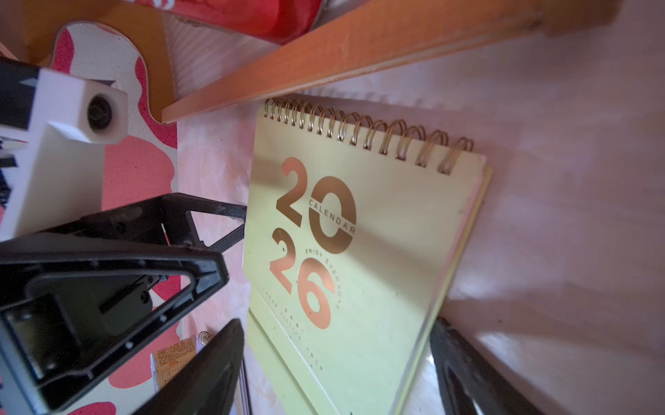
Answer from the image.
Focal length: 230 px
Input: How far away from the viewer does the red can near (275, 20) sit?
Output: 119 millimetres
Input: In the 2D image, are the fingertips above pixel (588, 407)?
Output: Yes
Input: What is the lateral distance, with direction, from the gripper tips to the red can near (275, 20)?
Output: Left: 31 millimetres
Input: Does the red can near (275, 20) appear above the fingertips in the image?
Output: Yes
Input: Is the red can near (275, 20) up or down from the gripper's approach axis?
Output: Up
